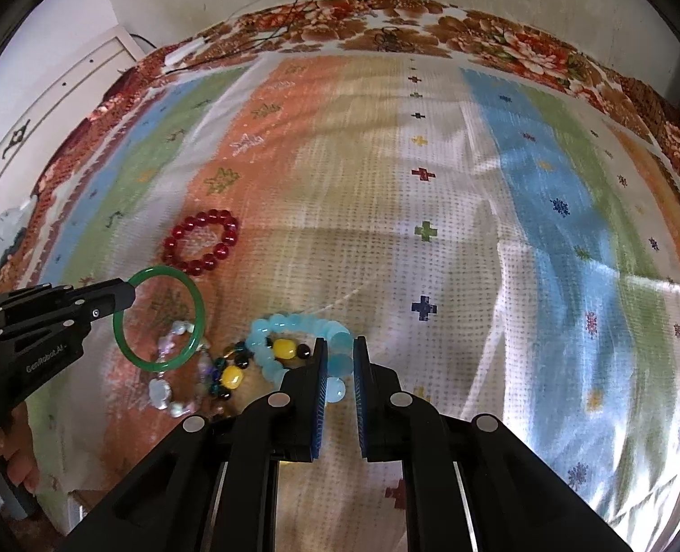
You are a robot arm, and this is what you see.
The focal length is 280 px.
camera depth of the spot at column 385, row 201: 20.6 cm
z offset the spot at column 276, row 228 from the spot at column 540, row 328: 6.3 cm
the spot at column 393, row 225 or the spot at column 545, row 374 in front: The spot at column 545, row 374
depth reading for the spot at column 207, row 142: 28.5 cm
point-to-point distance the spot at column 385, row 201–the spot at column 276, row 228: 8.6 cm
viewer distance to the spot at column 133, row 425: 14.0 cm
